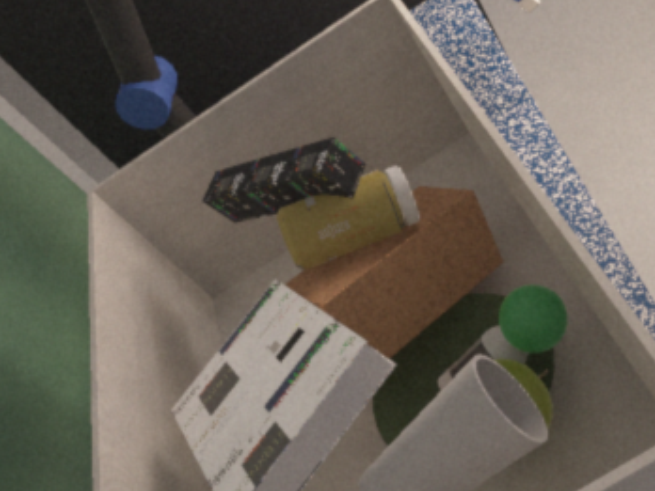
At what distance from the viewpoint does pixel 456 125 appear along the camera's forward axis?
0.984 m

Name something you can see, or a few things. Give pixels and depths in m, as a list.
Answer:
- book [275,405]: 0.584 m
- box [285,179]: 0.755 m
- cup [452,446]: 0.492 m

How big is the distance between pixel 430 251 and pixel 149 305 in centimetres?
31.4

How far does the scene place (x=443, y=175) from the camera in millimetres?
974

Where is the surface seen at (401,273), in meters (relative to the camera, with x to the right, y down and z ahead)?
(0.069, 0.026, 0.753)

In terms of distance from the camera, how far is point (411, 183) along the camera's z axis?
99.6 cm

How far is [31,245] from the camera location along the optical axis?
1.208m

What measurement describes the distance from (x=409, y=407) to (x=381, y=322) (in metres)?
0.098

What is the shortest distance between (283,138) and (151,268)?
0.209 metres

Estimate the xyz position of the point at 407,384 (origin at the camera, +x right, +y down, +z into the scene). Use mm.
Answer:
(79, 137, 802)

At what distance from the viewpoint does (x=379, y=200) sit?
74.0 centimetres

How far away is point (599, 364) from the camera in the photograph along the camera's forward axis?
2.332ft

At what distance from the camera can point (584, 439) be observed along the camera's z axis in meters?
0.676

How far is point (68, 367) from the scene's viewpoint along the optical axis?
3.753 feet
